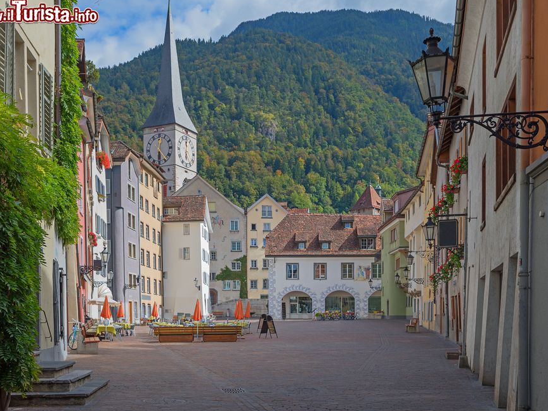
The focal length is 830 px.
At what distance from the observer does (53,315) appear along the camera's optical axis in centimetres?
1700

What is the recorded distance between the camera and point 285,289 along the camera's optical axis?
76.4 metres

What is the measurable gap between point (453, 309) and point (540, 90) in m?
24.3

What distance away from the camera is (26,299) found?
34.6ft

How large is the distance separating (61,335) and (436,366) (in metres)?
8.96

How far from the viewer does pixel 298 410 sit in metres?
11.7

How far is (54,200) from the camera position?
13903mm

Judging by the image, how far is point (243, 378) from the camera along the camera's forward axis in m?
17.1

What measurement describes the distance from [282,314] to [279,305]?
0.98m

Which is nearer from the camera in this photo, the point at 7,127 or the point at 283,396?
the point at 7,127

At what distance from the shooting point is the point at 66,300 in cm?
2175

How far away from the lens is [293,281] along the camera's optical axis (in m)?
76.7

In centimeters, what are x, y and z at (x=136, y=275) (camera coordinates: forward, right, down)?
(6143, -1012, 517)

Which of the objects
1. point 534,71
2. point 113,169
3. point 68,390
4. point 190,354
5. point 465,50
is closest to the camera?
point 534,71

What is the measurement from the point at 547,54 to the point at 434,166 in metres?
29.0

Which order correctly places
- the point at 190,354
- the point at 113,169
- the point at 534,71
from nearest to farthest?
1. the point at 534,71
2. the point at 190,354
3. the point at 113,169

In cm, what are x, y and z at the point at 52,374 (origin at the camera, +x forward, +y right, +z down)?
(1339, -355, 271)

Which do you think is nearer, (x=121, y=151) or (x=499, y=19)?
(x=499, y=19)

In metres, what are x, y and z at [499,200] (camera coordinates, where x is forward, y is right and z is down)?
(12.63, 3.44, -0.08)

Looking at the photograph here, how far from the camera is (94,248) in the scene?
43.0 m

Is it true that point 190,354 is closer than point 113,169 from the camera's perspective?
Yes

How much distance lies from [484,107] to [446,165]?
49.3ft

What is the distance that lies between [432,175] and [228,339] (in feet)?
41.7
